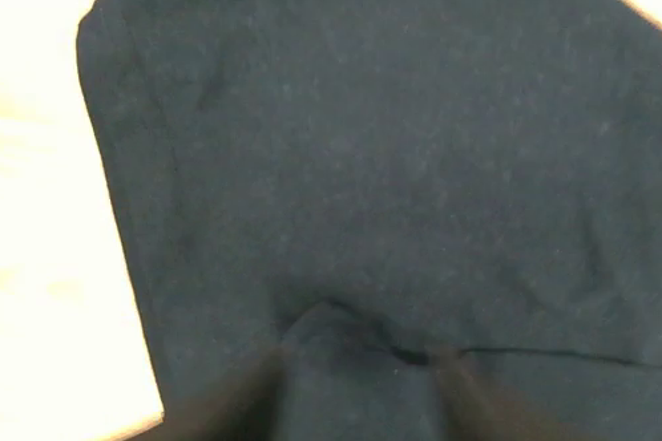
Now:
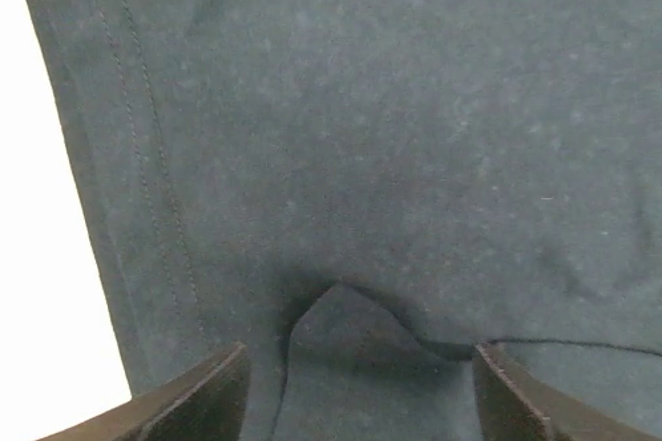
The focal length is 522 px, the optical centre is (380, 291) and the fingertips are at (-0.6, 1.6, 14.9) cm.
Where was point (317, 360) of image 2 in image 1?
[306, 366]
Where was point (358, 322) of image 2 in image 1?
[340, 333]
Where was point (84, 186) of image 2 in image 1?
[123, 227]
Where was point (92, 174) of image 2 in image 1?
[129, 219]
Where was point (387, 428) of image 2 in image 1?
[368, 426]
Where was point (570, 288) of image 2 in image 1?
[530, 302]
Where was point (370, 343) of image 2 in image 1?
[350, 351]
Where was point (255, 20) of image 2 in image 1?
[250, 94]
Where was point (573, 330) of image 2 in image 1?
[537, 339]
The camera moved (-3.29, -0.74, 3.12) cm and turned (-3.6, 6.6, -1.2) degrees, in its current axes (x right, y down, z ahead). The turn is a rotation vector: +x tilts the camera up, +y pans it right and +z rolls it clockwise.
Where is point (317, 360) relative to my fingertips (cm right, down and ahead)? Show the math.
Same point in image 1: (306, 366)
Lens distortion: small
Without the rotation = (306, 366) rotated by (3.6, -6.6, 1.2) degrees = (243, 332)
Parallax in x = 243 − 317 = -74 px
Pixels from centre = 243 − 380 = -137 px
Depth = (focal length × move right − pixels from centre × move ahead) / parallax = (522 × (-3.29) − (-137) × 3.12) / (-74) = (-1717.38 − (-427.44)) / (-74) = -1289.94 / (-74) = 17.4 cm
Right of the camera = (x − centre x) × depth / focal length = (317 − 380) × 17.4 / 522 = -2.1 cm
Down from the camera = (y − centre y) × depth / focal length = (360 − 291) × 17.4 / 522 = 2.3 cm
Offset = (right, down, depth) − fingertips = (-2.1, 2.3, 17.4) − (-0.6, 1.6, 14.9) = (-1.5, 0.7, 2.5) cm
Is that point where the fingertips would close? no
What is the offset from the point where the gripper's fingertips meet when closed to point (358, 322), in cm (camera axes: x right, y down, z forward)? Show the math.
Same point in image 1: (340, 333)
Lens distortion: small
Without the rotation = (340, 333) rotated by (3.6, -6.6, 1.2) degrees = (278, 299)
Parallax in x = 278 − 358 = -80 px
Pixels from centre = 278 − 380 = -102 px
Depth = (focal length × move right − pixels from centre × move ahead) / parallax = (522 × (-3.29) − (-102) × 3.12) / (-80) = (-1717.38 − (-318.24)) / (-80) = -1399.14 / (-80) = 17.5 cm
Right of the camera = (x − centre x) × depth / focal length = (358 − 380) × 17.5 / 522 = -0.7 cm
Down from the camera = (y − centre y) × depth / focal length = (322 − 291) × 17.5 / 522 = 1.0 cm
Offset = (right, down, depth) − fingertips = (-0.7, 1.0, 17.5) − (-0.6, 1.6, 14.9) = (-0.1, -0.6, 2.6) cm
Is that point where the fingertips would close? no
